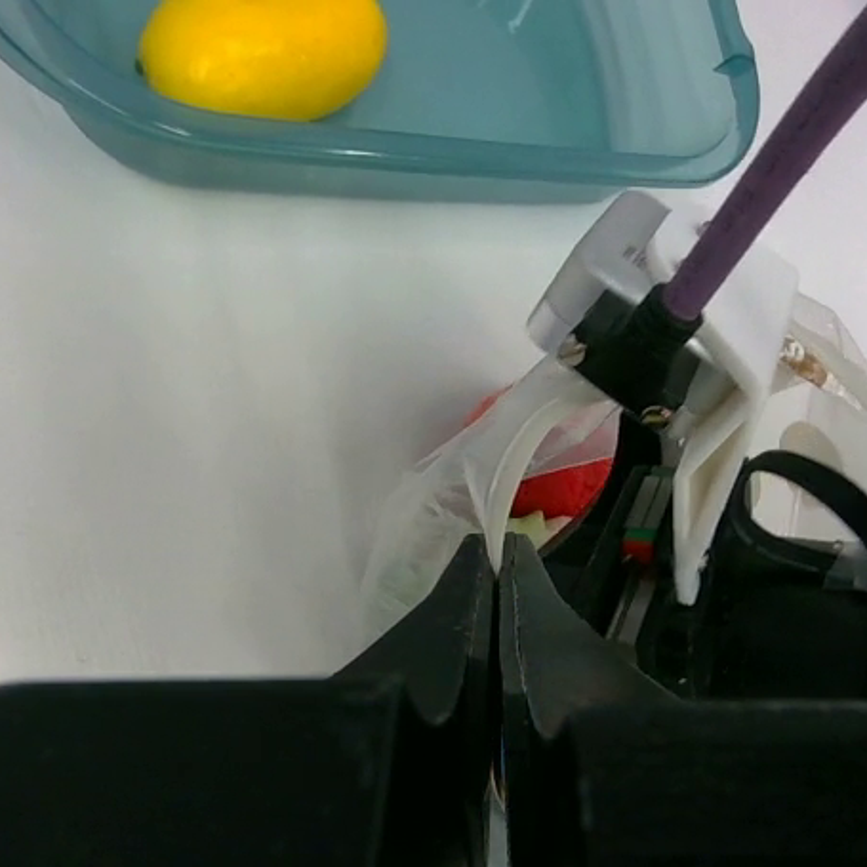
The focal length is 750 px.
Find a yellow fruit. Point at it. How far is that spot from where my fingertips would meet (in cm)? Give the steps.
Where the fingertips would meet: pixel (496, 554), depth ≈ 14.9 cm
Yellow fruit: pixel (260, 58), depth ≈ 28.9 cm
Forward = object depth - fingertip depth = 28.9 - 14.9 = 14.0 cm
Right of the fingertips ≈ -9.2 cm
Down from the fingertips ≈ -17.6 cm
Total distance = √(forward² + right² + down²) = √(14.0² + (-9.2)² + (-17.6)²) = 24.3 cm
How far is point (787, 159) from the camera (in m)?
0.10
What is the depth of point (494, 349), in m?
0.38
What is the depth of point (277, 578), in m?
0.31
